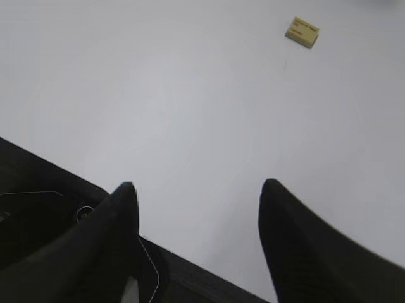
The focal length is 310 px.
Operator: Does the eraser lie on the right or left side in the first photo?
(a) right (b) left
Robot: a
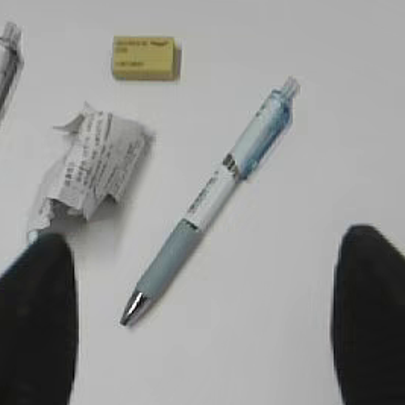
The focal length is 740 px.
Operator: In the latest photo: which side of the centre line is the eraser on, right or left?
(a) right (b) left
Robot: b
